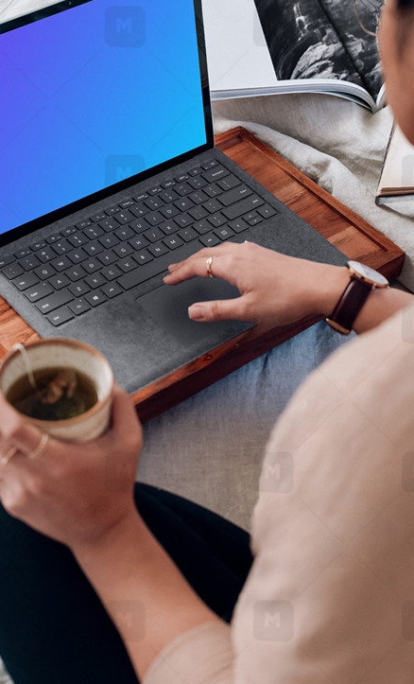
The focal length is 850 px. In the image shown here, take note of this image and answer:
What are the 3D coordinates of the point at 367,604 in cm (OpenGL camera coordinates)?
(9, -15, -50)

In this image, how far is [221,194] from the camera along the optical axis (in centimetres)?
100

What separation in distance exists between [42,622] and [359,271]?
45cm

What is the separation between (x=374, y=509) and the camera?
50cm

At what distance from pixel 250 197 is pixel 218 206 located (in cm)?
4

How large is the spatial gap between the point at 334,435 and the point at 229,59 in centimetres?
72

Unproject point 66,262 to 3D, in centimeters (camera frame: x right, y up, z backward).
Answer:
(-15, 8, -91)

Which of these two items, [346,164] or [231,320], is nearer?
[231,320]

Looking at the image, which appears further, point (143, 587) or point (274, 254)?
point (274, 254)

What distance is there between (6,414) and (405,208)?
631 mm

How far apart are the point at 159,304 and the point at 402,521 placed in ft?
1.48

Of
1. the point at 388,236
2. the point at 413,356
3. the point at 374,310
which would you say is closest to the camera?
the point at 413,356

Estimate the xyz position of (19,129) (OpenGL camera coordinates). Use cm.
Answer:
(-19, 21, -85)

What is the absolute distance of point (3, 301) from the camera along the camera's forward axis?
2.93 feet

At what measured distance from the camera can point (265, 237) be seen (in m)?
0.97

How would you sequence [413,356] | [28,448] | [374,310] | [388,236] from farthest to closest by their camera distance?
[388,236]
[374,310]
[28,448]
[413,356]

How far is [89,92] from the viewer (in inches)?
34.8

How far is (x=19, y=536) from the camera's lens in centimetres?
72

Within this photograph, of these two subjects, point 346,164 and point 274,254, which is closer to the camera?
point 274,254

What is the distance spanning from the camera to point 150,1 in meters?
0.87

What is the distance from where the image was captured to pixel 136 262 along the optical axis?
92 cm

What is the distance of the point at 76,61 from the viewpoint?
86 centimetres

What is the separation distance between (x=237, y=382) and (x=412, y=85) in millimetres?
443
